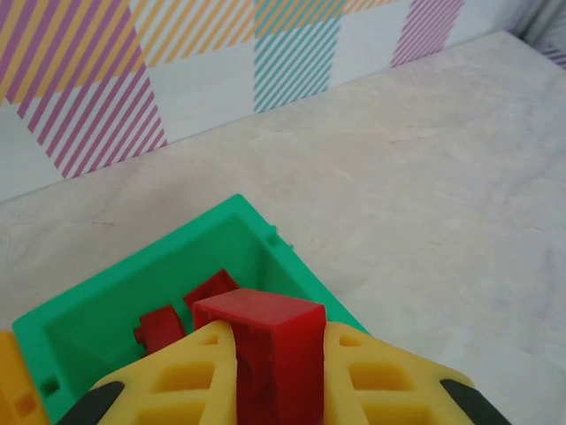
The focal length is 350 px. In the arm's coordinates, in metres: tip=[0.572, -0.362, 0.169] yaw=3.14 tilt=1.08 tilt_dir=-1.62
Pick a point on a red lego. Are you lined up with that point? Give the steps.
Red lego: pixel (256, 310)
Spot straight below the gripper: (280, 345)
Gap right in the picture ≈ -0.007 m
Gap up in the picture ≈ 0.005 m
Picture right, in the arm's axes = (cos(yaw), sin(yaw)) = (cos(3.14), sin(3.14)) = (-1.000, 0.002)
Picture up, in the arm's axes = (-sin(yaw), cos(yaw)) = (-0.002, -1.000)
Move = gap right × picture right + gap up × picture up = -0.007 × (-1.000, 0.002) + 0.005 × (-0.002, -1.000) = (0.007, -0.005) m
Target = tip + move = (0.572, -0.362) + (0.007, -0.005) = (0.579, -0.367) m
Distance to move = √(0.007² + (-0.005)²) = 0.009 m
Lined up (within 0.02 m)? 0.009 < 0.02, so yes
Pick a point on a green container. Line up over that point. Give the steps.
Green container: pixel (124, 288)
Spot straight below the gripper: (280, 345)
Gap right in the picture ≈ -0.069 m
Gap up in the picture ≈ 0.044 m
Picture right, in the arm's axes = (cos(yaw), sin(yaw)) = (cos(3.14), sin(3.14)) = (-1.000, 0.002)
Picture up, in the arm's axes = (-sin(yaw), cos(yaw)) = (-0.002, -1.000)
Move = gap right × picture right + gap up × picture up = -0.069 × (-1.000, 0.002) + 0.044 × (-0.002, -1.000) = (0.069, -0.044) m
Target = tip + move = (0.572, -0.362) + (0.069, -0.044) = (0.641, -0.406) m
Distance to move = √(0.069² + (-0.044)²) = 0.082 m
Lined up already (within 0.02 m)? 0.082 ≥ 0.02, so no
